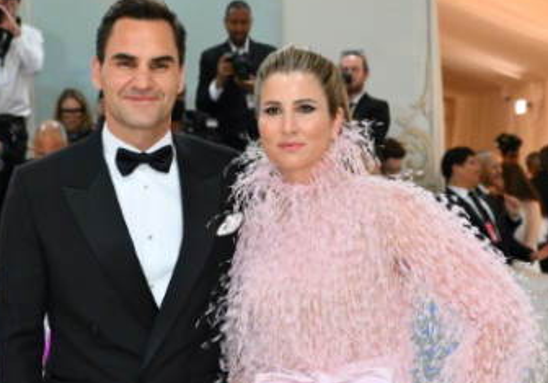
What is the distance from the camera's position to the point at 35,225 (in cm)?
240

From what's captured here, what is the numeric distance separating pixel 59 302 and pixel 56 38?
27.5 ft

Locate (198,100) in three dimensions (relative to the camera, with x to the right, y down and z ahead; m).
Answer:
(-0.47, -0.56, 8.20)

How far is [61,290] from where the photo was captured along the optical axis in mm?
2376

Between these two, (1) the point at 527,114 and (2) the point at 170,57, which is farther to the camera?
(1) the point at 527,114

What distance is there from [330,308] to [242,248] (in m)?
0.20

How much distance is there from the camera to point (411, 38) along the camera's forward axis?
10.9 m

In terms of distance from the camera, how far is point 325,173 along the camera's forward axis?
2451 mm

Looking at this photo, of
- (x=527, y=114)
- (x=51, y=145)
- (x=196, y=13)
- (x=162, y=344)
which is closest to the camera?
(x=162, y=344)

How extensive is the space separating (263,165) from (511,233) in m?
6.36

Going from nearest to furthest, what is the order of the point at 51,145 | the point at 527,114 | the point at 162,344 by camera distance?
the point at 162,344 → the point at 51,145 → the point at 527,114

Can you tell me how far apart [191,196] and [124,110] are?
203mm

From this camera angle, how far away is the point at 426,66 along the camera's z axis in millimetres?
10849

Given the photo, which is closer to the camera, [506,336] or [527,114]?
[506,336]

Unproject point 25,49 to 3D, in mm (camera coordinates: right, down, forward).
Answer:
(-1430, -818, 7627)

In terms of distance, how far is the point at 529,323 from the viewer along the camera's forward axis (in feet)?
8.06

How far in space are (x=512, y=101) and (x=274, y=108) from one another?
19888 millimetres

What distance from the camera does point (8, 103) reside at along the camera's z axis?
7.70 m

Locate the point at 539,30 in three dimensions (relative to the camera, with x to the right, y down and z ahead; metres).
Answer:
(3.33, -2.03, 17.30)

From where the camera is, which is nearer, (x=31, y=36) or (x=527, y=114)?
(x=31, y=36)

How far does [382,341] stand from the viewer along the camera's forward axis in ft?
7.91

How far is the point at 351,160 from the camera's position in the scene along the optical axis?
8.10 ft

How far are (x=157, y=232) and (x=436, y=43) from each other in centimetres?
878
